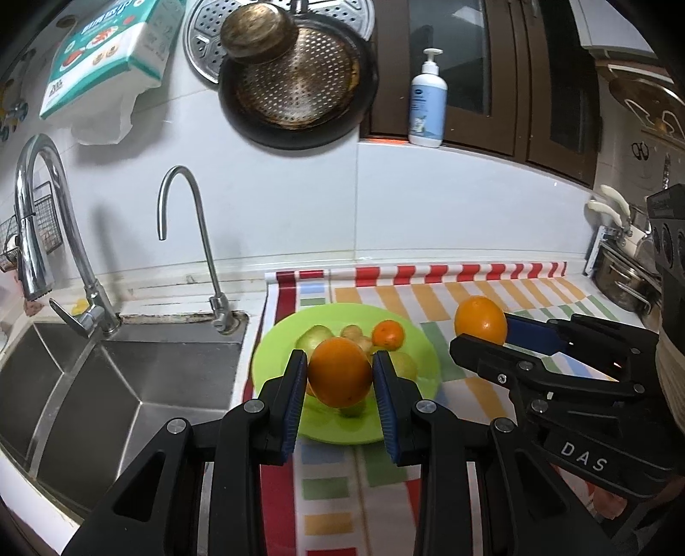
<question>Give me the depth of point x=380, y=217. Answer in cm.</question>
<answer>It's roughly 43.1cm from the lens.</answer>
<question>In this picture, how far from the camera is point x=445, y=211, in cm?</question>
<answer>43.4cm, roughly.</answer>
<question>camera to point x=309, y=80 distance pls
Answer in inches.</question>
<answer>I'd estimate 10.2in.</answer>
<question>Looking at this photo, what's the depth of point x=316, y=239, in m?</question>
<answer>About 0.441m.</answer>
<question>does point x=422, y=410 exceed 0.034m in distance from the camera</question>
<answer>Yes.</answer>
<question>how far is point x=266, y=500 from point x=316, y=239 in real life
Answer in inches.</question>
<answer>roughly 15.1in</answer>
